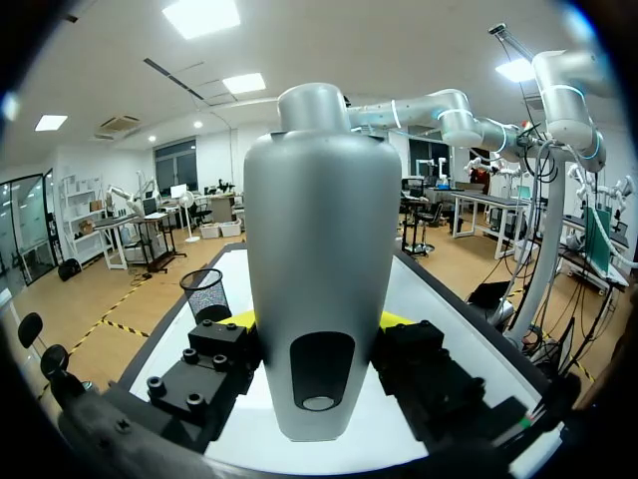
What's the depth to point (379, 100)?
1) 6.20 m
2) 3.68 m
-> 2) 3.68 m
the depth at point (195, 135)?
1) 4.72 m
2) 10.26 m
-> 1) 4.72 m
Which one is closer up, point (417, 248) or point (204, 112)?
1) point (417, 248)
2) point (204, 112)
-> 1) point (417, 248)
